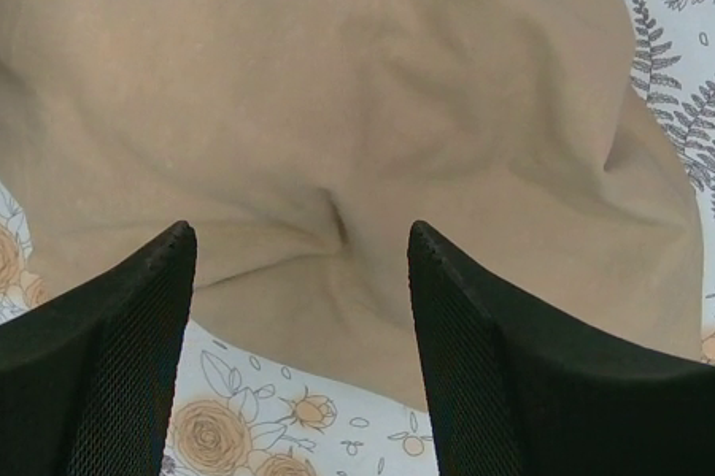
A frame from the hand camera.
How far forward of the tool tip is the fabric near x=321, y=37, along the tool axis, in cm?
around 9.0 centimetres
